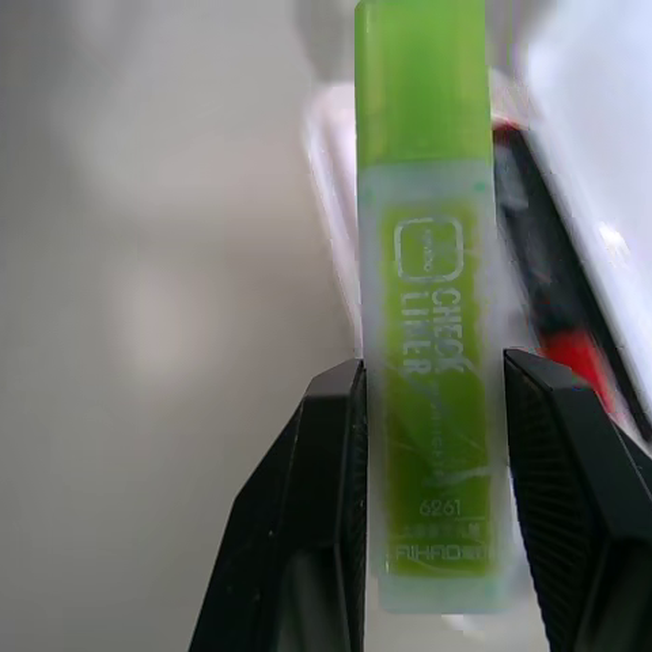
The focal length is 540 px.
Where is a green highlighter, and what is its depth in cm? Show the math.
Location: (425, 311)
Edges: (363, 308), (488, 303)
Size in pixels = √((488 − 363)² + (308 − 303)²) = 125 px
True size ≈ 2.1 cm
Distance = focal length × true size / size in pixels = 540 × 2.1 / 125 = 9.1 cm
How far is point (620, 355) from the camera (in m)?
0.197
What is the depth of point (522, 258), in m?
0.201
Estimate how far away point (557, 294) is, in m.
0.196
